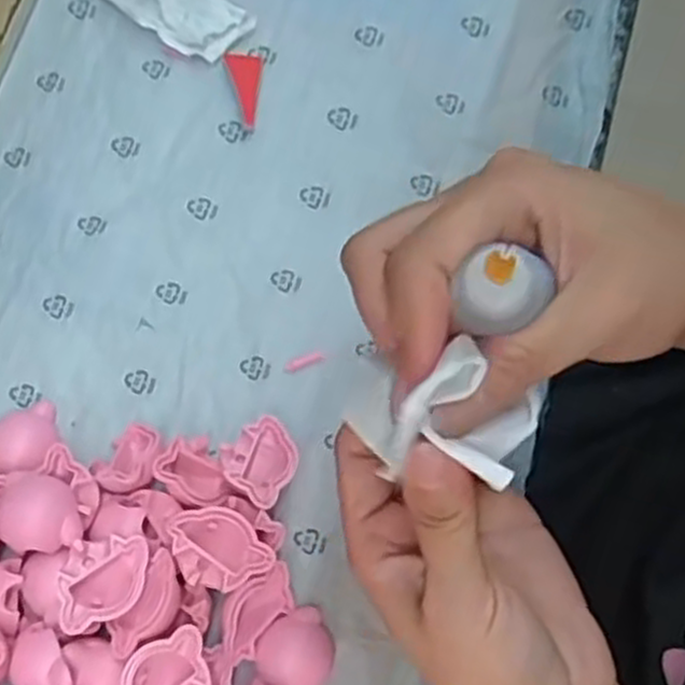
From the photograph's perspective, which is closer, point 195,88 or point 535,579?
point 535,579

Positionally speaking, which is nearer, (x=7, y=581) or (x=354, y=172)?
(x=7, y=581)

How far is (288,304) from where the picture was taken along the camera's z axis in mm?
341

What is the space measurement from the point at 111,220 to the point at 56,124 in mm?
52

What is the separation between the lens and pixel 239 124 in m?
0.366

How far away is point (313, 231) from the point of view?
352 millimetres

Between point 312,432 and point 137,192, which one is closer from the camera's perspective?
point 312,432

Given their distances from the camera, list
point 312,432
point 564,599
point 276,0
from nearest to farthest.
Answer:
point 564,599 → point 312,432 → point 276,0

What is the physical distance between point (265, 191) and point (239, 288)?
0.044m

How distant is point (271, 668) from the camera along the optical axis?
0.914ft

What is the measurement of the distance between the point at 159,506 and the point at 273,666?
0.226ft

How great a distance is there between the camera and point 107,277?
340 millimetres

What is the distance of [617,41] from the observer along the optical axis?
0.404 meters

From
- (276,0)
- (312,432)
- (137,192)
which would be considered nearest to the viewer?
(312,432)

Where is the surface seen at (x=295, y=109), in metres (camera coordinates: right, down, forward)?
(-0.021, -0.096, 0.372)

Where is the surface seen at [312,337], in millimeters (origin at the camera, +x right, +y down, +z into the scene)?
(-13, -1, 335)

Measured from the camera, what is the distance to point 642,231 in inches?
9.40

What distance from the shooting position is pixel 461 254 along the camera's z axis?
221 millimetres

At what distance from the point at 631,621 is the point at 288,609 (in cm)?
15.3

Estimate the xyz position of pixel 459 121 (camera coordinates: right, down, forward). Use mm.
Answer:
(47, -90, 374)

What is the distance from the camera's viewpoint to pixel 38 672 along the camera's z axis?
259mm

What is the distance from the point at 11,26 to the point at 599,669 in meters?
0.341

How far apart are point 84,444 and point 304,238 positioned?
0.121 metres
